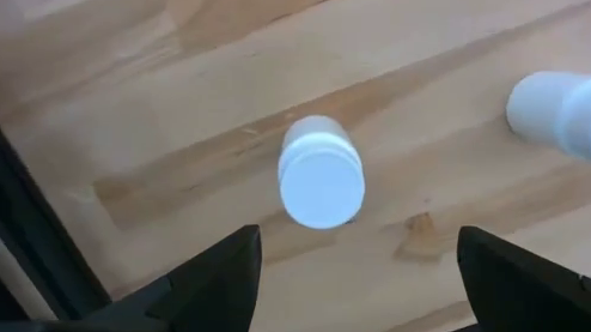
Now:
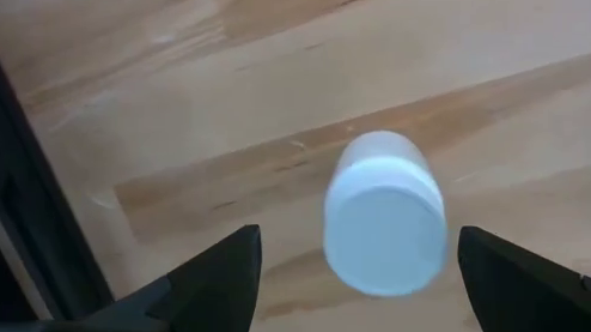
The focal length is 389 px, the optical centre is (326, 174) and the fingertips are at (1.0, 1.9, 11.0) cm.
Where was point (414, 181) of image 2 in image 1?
[340, 148]
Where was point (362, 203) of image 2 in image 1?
[307, 165]
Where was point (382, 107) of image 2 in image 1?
[312, 97]
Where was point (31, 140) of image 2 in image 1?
[9, 150]
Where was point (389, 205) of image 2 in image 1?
[325, 165]
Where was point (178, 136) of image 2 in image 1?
[147, 134]
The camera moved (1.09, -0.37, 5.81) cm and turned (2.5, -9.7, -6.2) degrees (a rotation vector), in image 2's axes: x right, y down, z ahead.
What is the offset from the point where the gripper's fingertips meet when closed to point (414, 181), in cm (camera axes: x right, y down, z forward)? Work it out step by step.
Same point in image 1: (340, 148)
Lens distortion: small
Without the rotation = (340, 148) rotated by (-2.5, 9.7, 6.2) degrees = (409, 170)
Parallax in y = 170 − 181 = -11 px
Pixels from centre = 170 − 174 = -4 px
Depth = (focal length × move down − pixels from centre × move ahead) / parallax = (389 × (-0.37) − (-4) × 5.81) / (-11) = (-143.93 − (-23.24)) / (-11) = -120.69 / (-11) = 11.0 cm
Right of the camera = (x − centre x) × depth / focal length = (414 − 326) × 11.0 / 389 = 2.5 cm
Down from the camera = (y − centre y) × depth / focal length = (181 − 174) × 11.0 / 389 = 0.2 cm
From the fingertips = (right, down, depth) − fingertips = (2.5, 0.2, 11.0) − (1.0, 1.9, 11.0) = (1.5, -1.7, 0.0) cm
Is that point where the fingertips would close? maybe
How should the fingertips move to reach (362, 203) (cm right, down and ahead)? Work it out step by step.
Same point in image 1: (307, 165)
Lens distortion: small
Without the rotation = (307, 165) rotated by (-2.5, 9.7, 6.2) degrees = (373, 184)
Parallax in y = 184 − 203 = -19 px
Pixels from centre = 184 − 174 = 10 px
Depth = (focal length × move down − pixels from centre × move ahead) / parallax = (389 × (-0.37) − 10 × 5.81) / (-19) = (-143.93 − 58.1) / (-19) = -202.03 / (-19) = 10.6 cm
Right of the camera = (x − centre x) × depth / focal length = (362 − 326) × 10.6 / 389 = 1.0 cm
Down from the camera = (y − centre y) × depth / focal length = (203 − 174) × 10.6 / 389 = 0.8 cm
From the fingertips = (right, down, depth) − fingertips = (1.0, 0.8, 10.6) − (1.0, 1.9, 11.0) = (0.0, -1.1, -0.4) cm
Is that point where the fingertips would close? maybe
